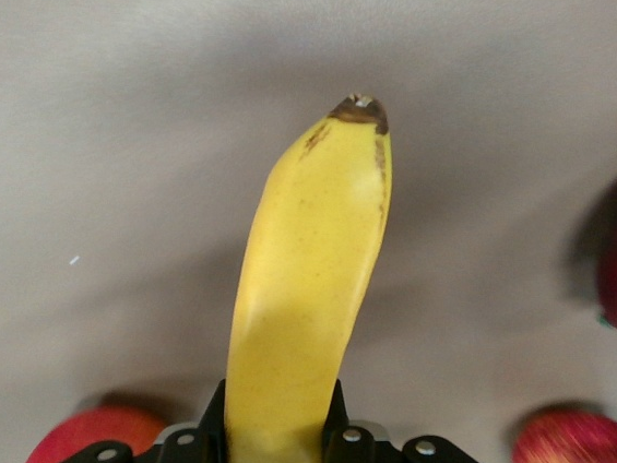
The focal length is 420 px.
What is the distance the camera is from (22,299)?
198 mm

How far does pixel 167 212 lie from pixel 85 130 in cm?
4.4

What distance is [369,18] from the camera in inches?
5.80

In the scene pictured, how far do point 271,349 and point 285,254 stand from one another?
0.088ft

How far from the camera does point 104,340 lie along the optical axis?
0.209 metres

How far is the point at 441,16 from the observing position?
14.8 cm

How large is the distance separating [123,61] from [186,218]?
2.52 inches

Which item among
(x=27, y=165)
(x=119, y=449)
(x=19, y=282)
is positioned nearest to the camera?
(x=119, y=449)

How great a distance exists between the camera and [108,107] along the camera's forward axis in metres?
0.159

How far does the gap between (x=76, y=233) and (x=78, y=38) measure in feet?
0.259

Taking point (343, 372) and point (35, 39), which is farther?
point (343, 372)

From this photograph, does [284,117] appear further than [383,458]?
Yes

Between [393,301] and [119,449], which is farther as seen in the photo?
[393,301]

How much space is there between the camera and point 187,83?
0.156 m

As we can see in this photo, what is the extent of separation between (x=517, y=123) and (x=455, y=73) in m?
0.032

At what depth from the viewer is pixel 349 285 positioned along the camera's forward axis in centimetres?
11.1

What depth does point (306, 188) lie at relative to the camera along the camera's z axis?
0.350 ft

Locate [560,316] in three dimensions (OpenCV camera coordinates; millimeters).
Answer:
(125, 42, 207)

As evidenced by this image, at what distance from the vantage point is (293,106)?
0.526ft

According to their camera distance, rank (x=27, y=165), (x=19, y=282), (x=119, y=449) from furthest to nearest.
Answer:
(x=19, y=282), (x=27, y=165), (x=119, y=449)

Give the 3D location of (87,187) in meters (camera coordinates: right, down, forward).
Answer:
(-0.091, -0.018, 0.174)

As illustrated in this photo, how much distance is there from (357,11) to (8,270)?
0.607 ft

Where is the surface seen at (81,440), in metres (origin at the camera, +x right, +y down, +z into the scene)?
(-0.108, 0.099, 0.196)
